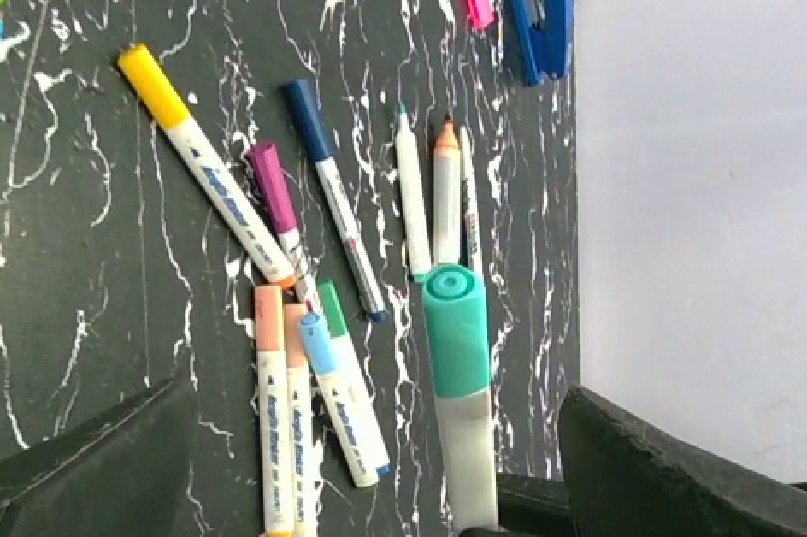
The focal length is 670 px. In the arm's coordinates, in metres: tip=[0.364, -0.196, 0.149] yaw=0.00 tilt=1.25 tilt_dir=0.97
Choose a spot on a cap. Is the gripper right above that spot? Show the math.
Cap: pixel (262, 158)
Where the gripper would land: (24, 375)
Gap right in the image: about 0.101 m
Gap up in the image: about 0.093 m
Image right, in the arm's axes = (cos(yaw), sin(yaw)) = (cos(0.00), sin(0.00)) = (1.000, 0.000)
Image up, in the arm's axes = (-sin(yaw), cos(yaw)) = (0.000, 1.000)
Move = gap right * image right + gap up * image up = 0.101 * (1.000, 0.000) + 0.093 * (0.000, 1.000) = (0.101, 0.093) m
Target = tip + move = (0.364, -0.196) + (0.101, 0.093) = (0.465, -0.103) m
Length of the move = sqrt(0.101^2 + 0.093^2) = 0.137 m
Lined up (within 0.02 m)? 0.137 >= 0.02, so no
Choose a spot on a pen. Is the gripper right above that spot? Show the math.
Pen: pixel (137, 60)
Where the gripper would land: (24, 375)
Gap right in the image: about 0.034 m
Gap up in the image: about 0.114 m
Image right, in the arm's axes = (cos(yaw), sin(yaw)) = (cos(0.00), sin(0.00)) = (1.000, 0.000)
Image up, in the arm's axes = (-sin(yaw), cos(yaw)) = (0.000, 1.000)
Move = gap right * image right + gap up * image up = 0.034 * (1.000, 0.000) + 0.114 * (0.000, 1.000) = (0.034, 0.114) m
Target = tip + move = (0.364, -0.196) + (0.034, 0.114) = (0.398, -0.082) m
Length of the move = sqrt(0.034^2 + 0.114^2) = 0.119 m
Lined up (within 0.02 m)? 0.119 >= 0.02, so no
